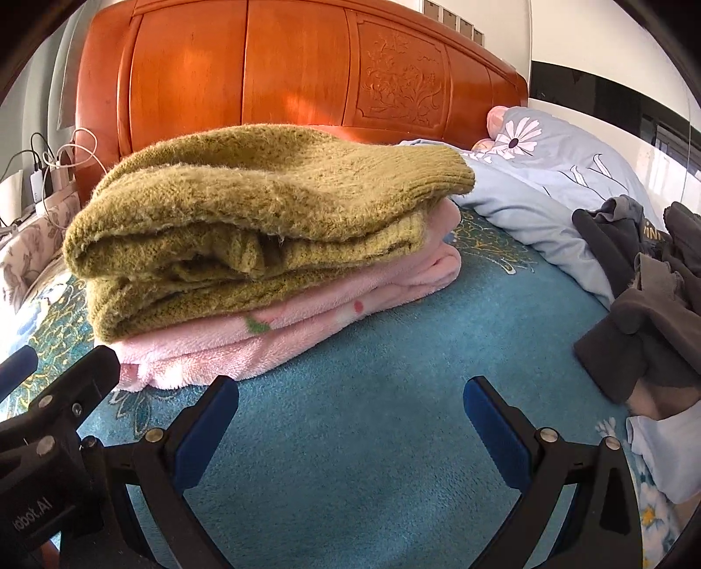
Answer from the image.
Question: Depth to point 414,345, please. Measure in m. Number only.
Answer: 0.188

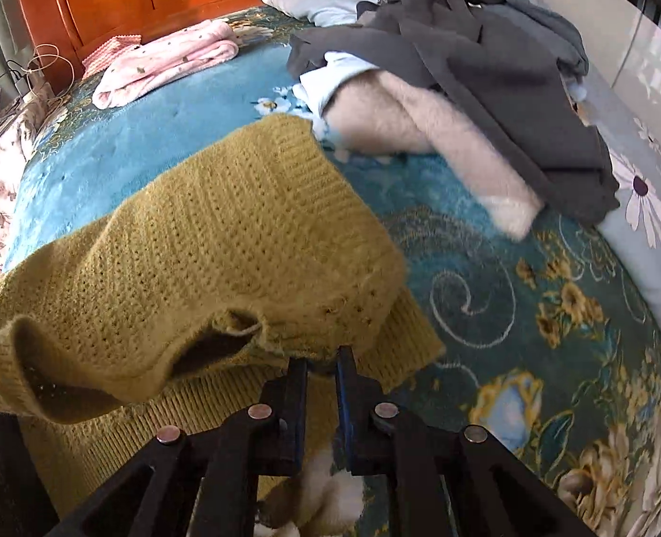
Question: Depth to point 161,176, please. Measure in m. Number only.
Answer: 0.229

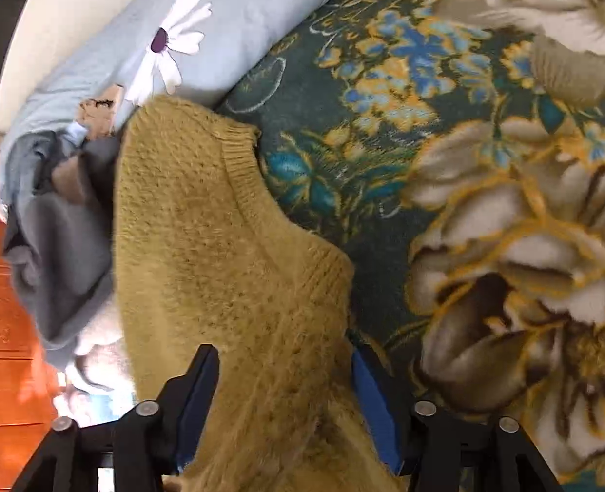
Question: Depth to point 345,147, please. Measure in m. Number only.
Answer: 0.187

